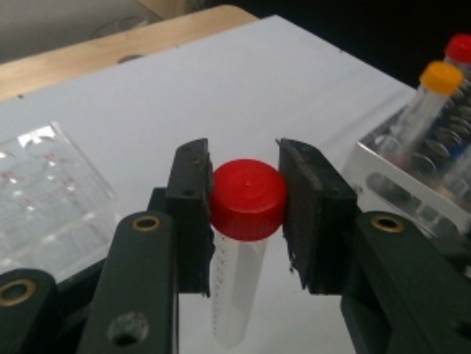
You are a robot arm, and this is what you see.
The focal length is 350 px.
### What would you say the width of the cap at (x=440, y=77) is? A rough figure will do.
Close to 2 cm.

